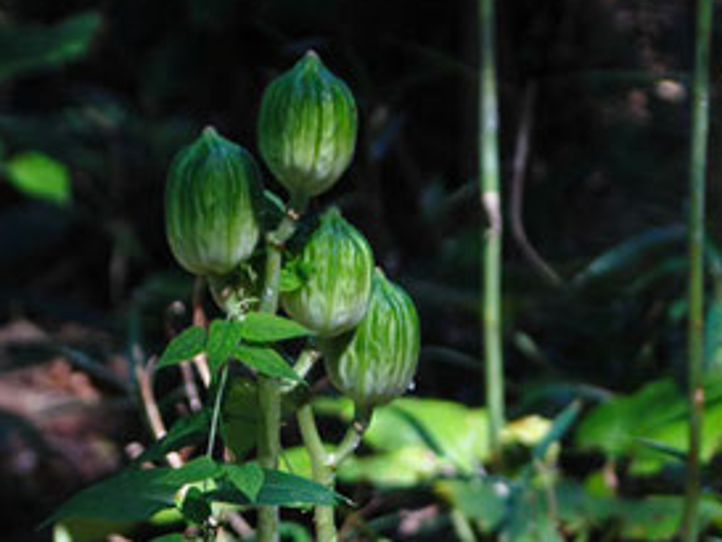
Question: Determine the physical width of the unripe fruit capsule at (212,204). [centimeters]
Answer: 2.8 cm

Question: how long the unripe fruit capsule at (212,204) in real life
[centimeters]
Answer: 4.6 cm

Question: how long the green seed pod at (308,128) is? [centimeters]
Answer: 4.8 cm

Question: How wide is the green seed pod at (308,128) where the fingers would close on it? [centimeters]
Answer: 3.1 cm

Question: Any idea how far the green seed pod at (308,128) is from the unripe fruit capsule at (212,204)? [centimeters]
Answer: 4.3 cm

